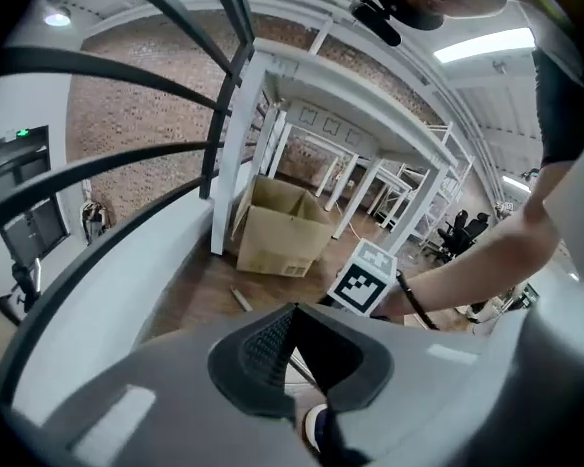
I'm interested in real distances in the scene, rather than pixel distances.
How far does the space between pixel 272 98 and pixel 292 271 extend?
781 millimetres

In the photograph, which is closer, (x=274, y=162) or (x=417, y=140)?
(x=417, y=140)

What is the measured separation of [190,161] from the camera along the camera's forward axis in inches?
72.28

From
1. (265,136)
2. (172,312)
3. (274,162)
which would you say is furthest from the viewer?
(274,162)

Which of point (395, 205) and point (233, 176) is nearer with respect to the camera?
point (233, 176)

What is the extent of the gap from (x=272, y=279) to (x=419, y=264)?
175.8 cm

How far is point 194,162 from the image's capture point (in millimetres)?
1856

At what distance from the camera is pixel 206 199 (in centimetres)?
72.8

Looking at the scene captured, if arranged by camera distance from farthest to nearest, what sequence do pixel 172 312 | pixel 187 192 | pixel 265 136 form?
pixel 265 136
pixel 187 192
pixel 172 312

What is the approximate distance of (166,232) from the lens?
43.6 cm

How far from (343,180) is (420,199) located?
1.049m

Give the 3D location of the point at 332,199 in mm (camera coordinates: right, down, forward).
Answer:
(431, -363, 1554)

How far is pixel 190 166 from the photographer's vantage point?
1.878m

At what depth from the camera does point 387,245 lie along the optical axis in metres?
0.588

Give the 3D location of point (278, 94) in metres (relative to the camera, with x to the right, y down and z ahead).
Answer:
(-0.061, -0.626, 0.534)

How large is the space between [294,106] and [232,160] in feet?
1.491

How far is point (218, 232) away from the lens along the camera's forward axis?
533 millimetres

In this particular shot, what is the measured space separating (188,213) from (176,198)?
144 millimetres

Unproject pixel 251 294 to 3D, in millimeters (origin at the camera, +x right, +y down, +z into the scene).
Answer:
(-144, 217, 505)

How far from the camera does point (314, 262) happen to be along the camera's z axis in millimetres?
790

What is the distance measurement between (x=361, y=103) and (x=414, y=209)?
0.434 m

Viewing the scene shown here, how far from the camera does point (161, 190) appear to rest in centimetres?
201.6
